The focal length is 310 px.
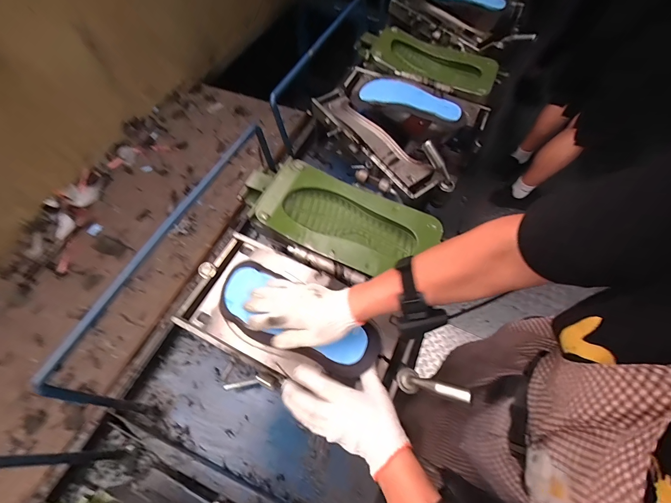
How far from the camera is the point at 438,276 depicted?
379 mm

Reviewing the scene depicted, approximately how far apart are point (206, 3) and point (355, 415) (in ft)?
4.56

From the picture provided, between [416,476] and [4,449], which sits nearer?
[416,476]

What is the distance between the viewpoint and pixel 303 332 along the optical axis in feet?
1.40

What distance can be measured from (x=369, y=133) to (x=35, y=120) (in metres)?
0.79

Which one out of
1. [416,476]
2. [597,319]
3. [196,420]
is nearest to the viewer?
[597,319]

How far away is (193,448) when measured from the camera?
553 mm

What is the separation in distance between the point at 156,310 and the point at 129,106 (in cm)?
64.7

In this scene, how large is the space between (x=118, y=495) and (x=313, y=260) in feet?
1.37

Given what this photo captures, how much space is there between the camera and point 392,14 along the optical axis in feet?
3.59

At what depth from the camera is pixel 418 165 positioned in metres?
0.69

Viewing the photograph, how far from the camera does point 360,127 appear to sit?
713 millimetres

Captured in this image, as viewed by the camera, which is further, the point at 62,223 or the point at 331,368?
the point at 62,223

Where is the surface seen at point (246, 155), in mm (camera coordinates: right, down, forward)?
(-255, -276, 881)

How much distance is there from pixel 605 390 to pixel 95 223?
3.265ft

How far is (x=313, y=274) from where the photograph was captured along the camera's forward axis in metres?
0.53

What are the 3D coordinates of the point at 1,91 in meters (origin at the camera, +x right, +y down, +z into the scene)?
(-0.708, -0.339, 0.651)

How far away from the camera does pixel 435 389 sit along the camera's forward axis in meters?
0.45

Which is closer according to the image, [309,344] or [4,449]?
[309,344]

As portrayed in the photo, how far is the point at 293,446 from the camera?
1.844 feet

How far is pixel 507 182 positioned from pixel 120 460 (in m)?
1.95

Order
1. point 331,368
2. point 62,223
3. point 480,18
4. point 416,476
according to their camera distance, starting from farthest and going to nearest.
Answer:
point 480,18 → point 62,223 → point 331,368 → point 416,476

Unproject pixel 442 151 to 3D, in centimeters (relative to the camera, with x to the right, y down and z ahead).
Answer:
(33.7, -31.8, 97.0)
